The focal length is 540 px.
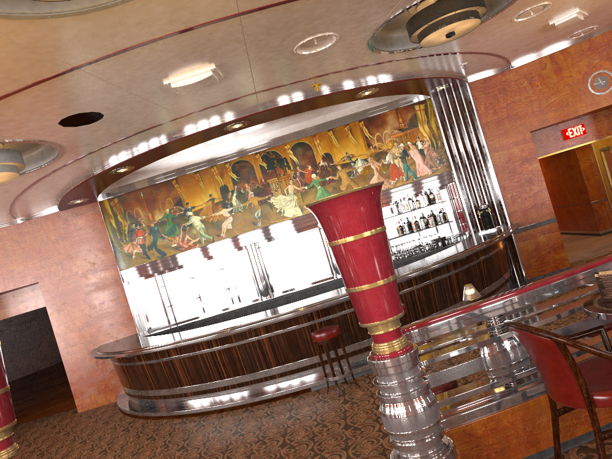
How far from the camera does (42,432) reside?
8959mm

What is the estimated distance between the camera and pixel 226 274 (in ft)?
32.9

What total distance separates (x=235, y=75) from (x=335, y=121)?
4395 millimetres

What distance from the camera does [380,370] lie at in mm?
2449

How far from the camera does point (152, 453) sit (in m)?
6.16

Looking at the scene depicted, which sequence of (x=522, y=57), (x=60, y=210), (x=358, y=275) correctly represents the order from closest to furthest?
(x=358, y=275) < (x=522, y=57) < (x=60, y=210)

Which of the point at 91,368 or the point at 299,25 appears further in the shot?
the point at 91,368

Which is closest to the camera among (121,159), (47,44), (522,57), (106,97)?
(47,44)

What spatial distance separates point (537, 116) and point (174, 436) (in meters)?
7.51

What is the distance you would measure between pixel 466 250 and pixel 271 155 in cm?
400

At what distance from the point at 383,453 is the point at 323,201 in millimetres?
2852

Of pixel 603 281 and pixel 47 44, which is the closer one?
pixel 603 281

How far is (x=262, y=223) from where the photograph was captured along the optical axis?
9.79m

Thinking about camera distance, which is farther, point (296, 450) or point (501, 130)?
point (501, 130)

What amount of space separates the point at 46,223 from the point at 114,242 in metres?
1.20

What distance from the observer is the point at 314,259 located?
9.95 meters

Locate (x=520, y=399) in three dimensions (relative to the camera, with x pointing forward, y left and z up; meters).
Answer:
(2.84, -1.13, -0.89)

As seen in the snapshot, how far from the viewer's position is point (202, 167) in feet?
32.1

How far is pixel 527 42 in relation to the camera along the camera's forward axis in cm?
783

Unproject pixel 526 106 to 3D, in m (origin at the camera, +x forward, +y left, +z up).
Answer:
(9.21, -3.73, 2.09)

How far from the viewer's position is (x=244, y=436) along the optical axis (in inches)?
229

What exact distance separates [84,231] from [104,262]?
0.65 m

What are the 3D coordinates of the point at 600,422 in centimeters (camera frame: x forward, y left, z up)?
(289, -158, -104)
